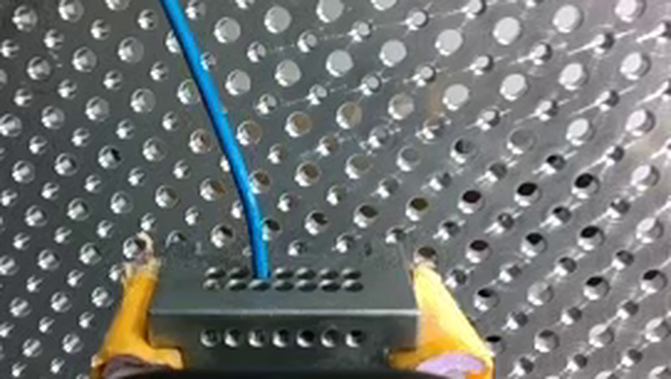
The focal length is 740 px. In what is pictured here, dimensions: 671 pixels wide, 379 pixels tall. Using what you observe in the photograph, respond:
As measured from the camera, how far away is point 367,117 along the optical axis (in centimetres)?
28.4

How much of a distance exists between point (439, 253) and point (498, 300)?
0.03m

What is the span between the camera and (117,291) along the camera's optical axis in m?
0.32

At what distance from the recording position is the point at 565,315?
298 millimetres

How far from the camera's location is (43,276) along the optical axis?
317 mm

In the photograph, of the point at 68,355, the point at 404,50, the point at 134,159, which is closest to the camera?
the point at 404,50

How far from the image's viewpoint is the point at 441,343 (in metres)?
0.12

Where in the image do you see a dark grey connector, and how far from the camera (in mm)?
(288, 310), 113 mm

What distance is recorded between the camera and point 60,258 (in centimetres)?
31.4

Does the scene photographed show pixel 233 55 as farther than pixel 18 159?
No

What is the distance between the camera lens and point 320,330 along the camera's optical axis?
11.4cm

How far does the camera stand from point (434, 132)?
28.3cm

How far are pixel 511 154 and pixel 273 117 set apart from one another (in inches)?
3.54

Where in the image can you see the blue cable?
(201, 80)

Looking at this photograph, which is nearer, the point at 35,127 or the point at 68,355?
the point at 35,127

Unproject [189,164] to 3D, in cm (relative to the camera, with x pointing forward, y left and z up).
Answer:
(29.7, 5.9, 1.0)

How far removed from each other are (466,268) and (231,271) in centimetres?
18.7

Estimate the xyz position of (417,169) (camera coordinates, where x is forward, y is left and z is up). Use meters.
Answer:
(0.287, -0.031, 0.008)

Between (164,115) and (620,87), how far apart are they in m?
0.17
